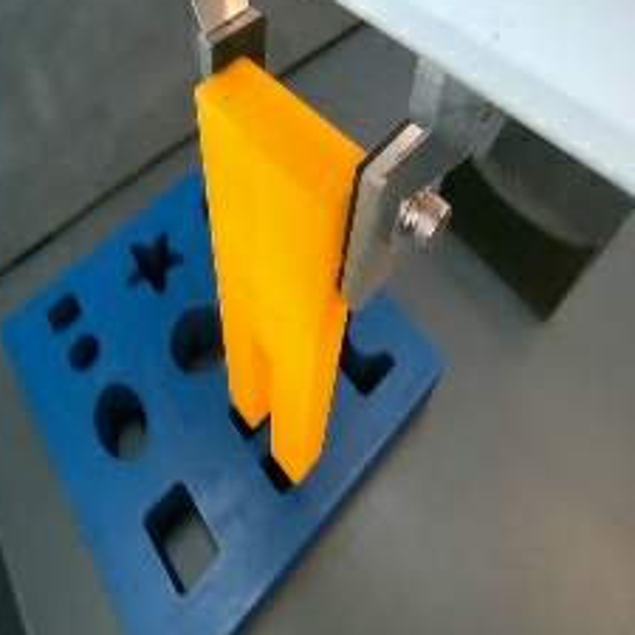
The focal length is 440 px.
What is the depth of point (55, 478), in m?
0.326
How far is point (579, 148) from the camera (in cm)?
6.5
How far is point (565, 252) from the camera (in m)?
0.320
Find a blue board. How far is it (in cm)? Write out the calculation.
Position in the image: (122, 373)
Opposite edges: (42, 294), (321, 527)
Apparent size = √((321 - 42)² + (527 - 294)²) = 363 px
Physical size ≈ 23.9 cm
Depth = focal length × physical size / apparent size = 440 × 23.9 / 363 = 29.0 cm
